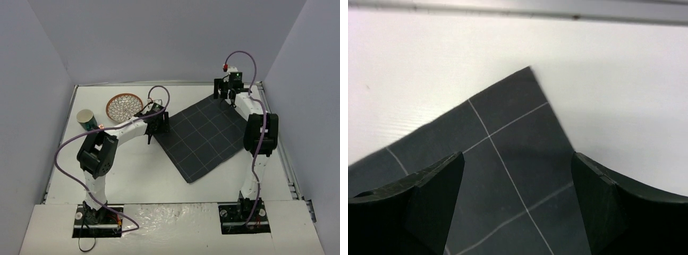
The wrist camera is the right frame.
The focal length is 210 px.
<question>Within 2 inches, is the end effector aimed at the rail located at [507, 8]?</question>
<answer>yes</answer>
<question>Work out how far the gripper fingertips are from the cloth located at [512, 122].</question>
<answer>3.3 inches</answer>
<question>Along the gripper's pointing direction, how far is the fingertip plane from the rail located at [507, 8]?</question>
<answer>7.4 inches</answer>
